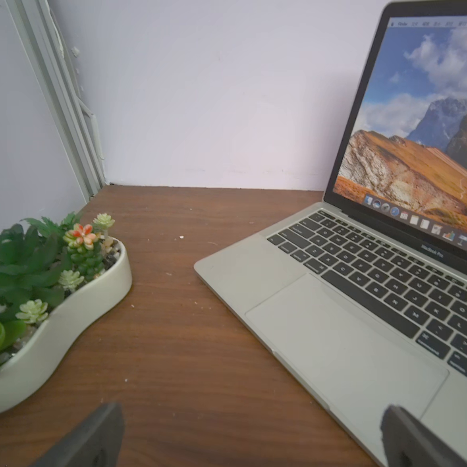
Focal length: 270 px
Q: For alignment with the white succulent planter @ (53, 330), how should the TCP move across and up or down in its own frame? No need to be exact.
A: Left by 15 cm / down by 6 cm
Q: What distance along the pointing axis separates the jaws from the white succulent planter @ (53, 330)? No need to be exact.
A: 10 cm
